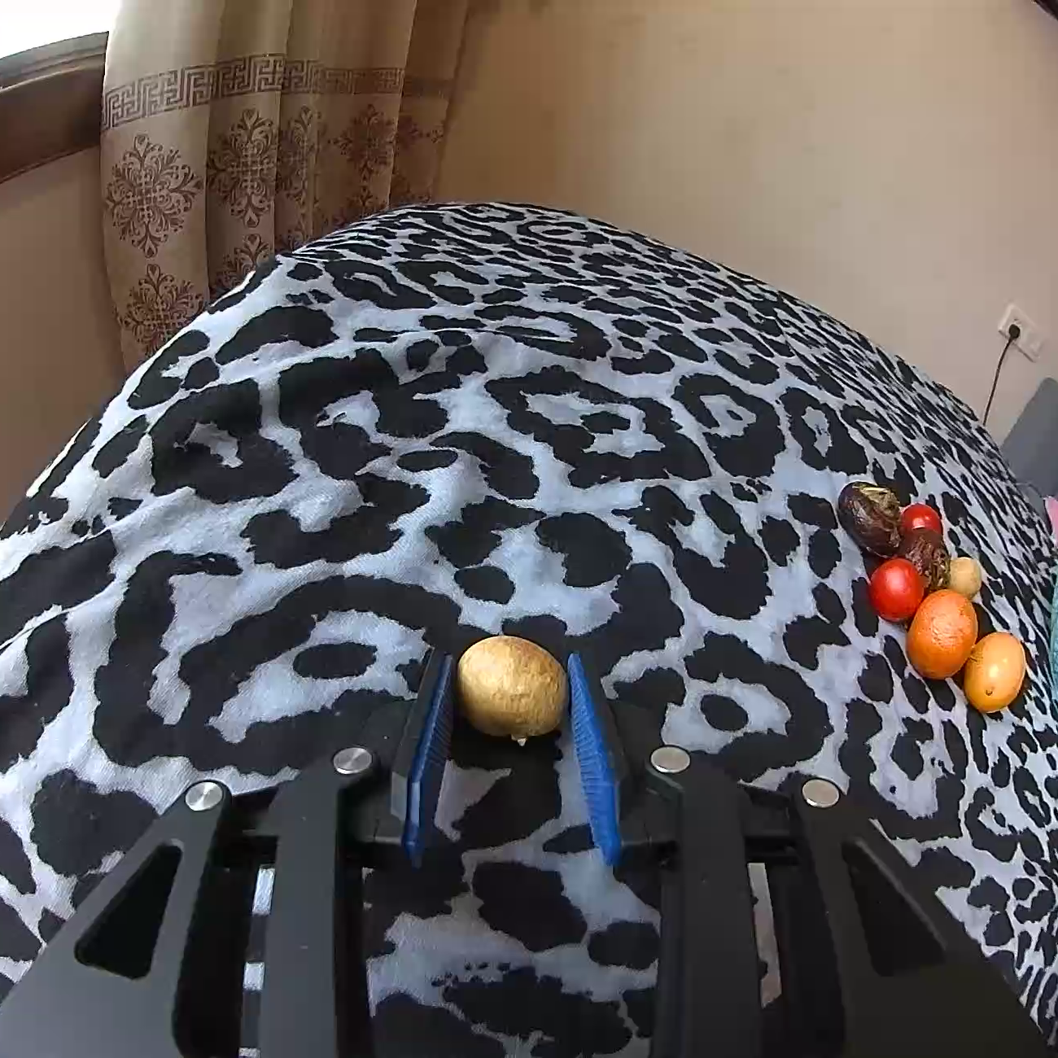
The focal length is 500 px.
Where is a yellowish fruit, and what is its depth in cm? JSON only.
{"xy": [513, 688], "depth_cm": 11.3}
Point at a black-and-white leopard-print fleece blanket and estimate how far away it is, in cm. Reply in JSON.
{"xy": [445, 424], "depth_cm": 19.2}
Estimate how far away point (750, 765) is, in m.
0.128
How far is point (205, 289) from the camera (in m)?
0.450
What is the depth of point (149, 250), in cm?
38.0
